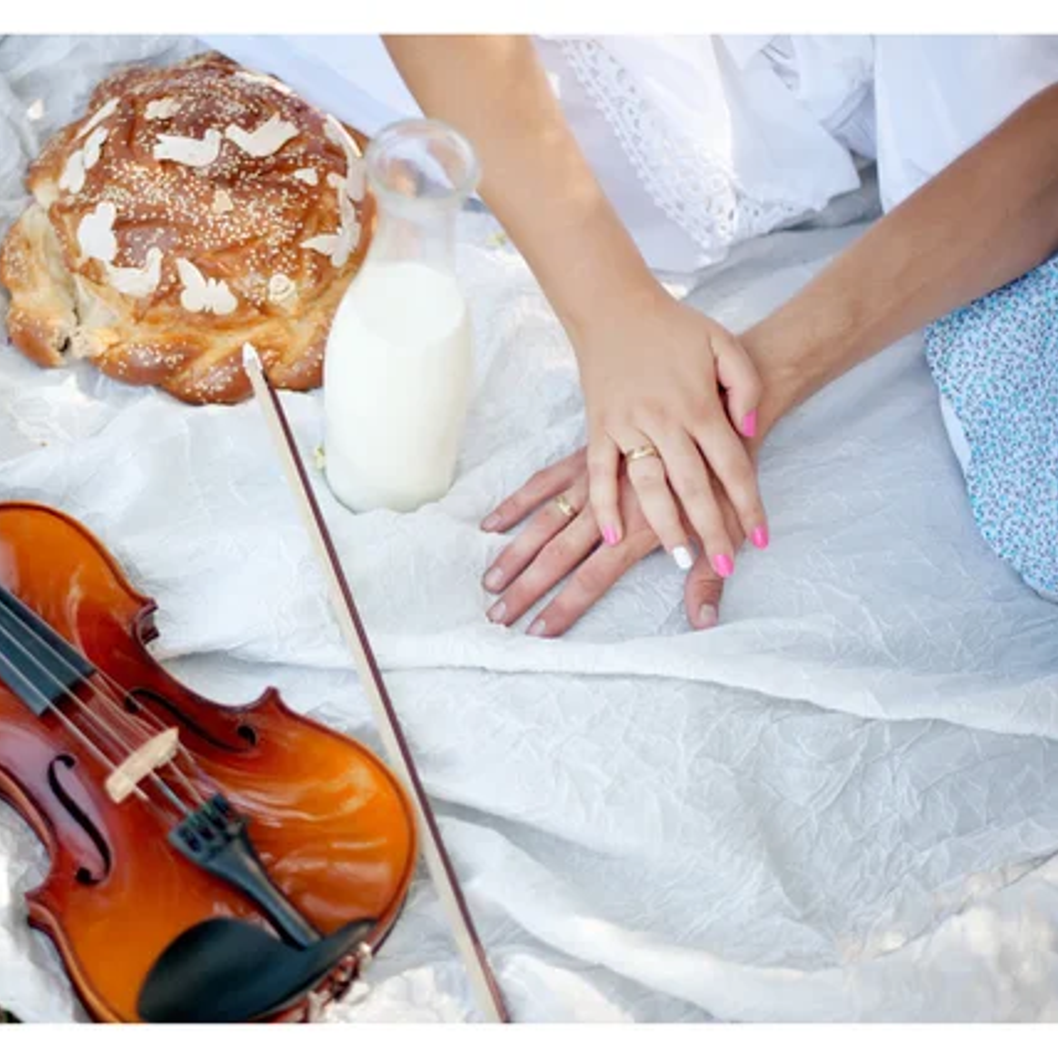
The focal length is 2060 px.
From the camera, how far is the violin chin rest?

Approximately 1.10 meters

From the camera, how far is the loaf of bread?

Approximately 1.38 meters

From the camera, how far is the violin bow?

Approximately 1.20 meters

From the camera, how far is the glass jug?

Approximately 1.22 meters

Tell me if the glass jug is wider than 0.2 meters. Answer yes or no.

No

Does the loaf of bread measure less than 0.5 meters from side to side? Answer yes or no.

Yes

